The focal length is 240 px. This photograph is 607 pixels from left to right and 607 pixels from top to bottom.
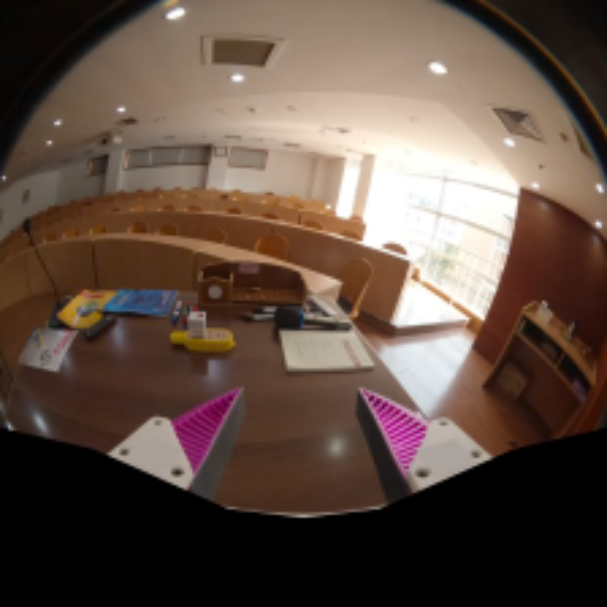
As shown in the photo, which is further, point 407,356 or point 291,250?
point 291,250

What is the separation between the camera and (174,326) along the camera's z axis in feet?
2.190

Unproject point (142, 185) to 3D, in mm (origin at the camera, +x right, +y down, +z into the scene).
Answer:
(-4904, -3550, 5229)

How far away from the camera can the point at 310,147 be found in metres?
4.986

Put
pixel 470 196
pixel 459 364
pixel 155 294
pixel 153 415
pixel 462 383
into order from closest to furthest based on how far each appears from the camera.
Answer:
pixel 153 415
pixel 155 294
pixel 462 383
pixel 459 364
pixel 470 196

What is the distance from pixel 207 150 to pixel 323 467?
7604mm

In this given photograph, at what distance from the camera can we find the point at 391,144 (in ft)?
10.244

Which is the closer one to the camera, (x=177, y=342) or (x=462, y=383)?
(x=177, y=342)

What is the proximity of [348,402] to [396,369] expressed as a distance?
1.914m

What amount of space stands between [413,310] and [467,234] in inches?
76.91

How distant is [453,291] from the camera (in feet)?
12.811

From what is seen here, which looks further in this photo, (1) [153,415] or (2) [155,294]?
(2) [155,294]

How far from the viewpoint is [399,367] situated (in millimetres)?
2239

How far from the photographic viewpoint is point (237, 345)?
65.1cm

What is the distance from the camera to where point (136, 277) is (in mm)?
2165

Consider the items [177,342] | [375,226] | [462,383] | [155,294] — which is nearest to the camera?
[177,342]

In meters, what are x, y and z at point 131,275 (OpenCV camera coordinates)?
(-1.960, -0.313, 2.152)

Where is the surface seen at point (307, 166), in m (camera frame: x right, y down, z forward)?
(0.114, -4.213, 6.499)

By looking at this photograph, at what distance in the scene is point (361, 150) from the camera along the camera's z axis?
13.870 feet

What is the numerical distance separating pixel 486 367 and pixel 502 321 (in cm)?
65.0

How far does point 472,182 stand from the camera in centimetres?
306.2

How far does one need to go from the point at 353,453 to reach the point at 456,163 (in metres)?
4.102

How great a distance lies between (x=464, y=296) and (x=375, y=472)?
4.386 metres
